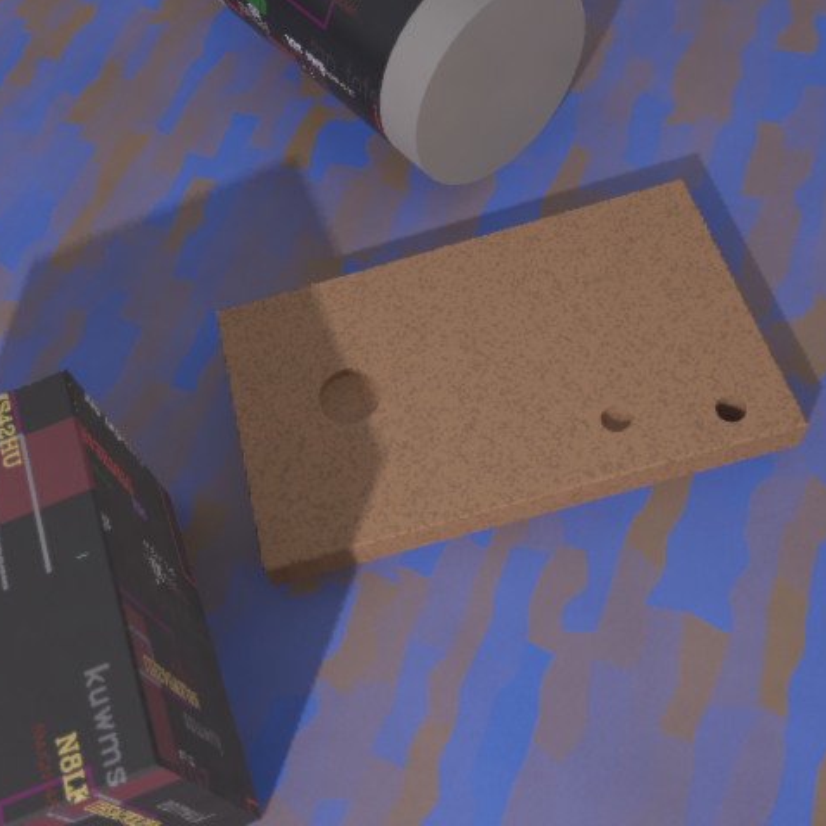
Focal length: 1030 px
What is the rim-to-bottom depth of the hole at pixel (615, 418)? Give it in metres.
Approximately 0.003m
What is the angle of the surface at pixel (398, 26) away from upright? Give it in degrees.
Approximately 52°
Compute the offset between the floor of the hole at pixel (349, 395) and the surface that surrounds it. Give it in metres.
Approximately 0.003m
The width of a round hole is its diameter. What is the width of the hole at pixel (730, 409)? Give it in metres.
Approximately 0.007m
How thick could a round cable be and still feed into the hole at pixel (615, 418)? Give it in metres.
Approximately 0.007m
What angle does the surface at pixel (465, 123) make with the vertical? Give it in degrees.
Approximately 0°
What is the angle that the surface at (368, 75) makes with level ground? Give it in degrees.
Approximately 68°
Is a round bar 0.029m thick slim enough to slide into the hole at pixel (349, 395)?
No
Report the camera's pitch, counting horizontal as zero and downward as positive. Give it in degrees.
Approximately 61°
